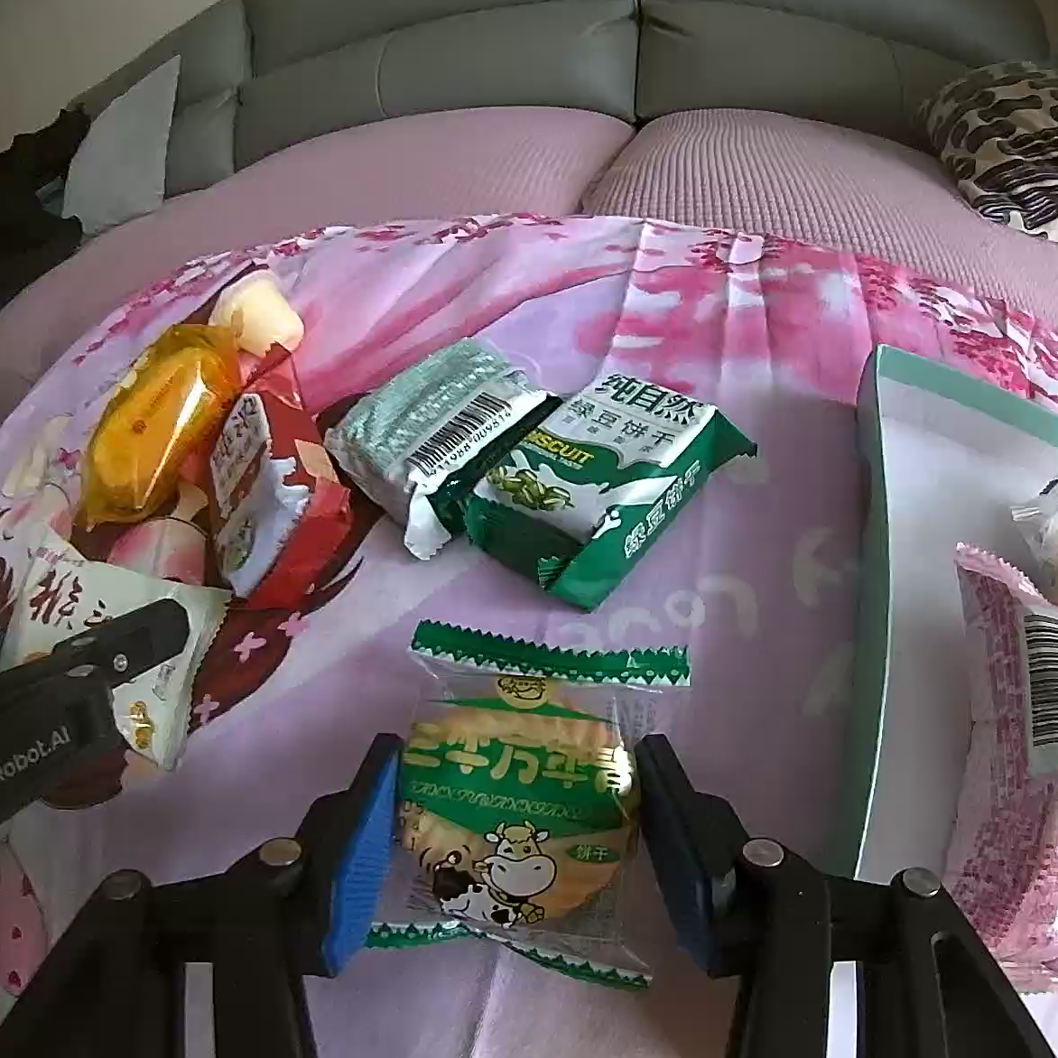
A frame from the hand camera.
In this picture, how far from the camera is the dark green biscuit pack @ 605,497?
Answer: It's roughly 133 millimeters from the lens.
Edge to edge, how wide is the dark green biscuit pack @ 605,497?
Answer: My estimate is 47 millimeters.
Depth to the teal-rimmed white tray, please.
Answer: The depth is 121 millimeters.
So how far away from us is the pale green pack @ 442,434 in this picture?
Answer: 156 millimeters.
